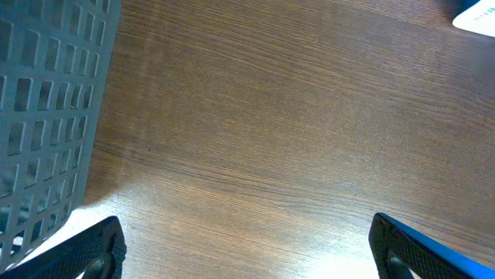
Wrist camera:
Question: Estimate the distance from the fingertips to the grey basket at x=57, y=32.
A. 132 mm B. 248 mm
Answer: B

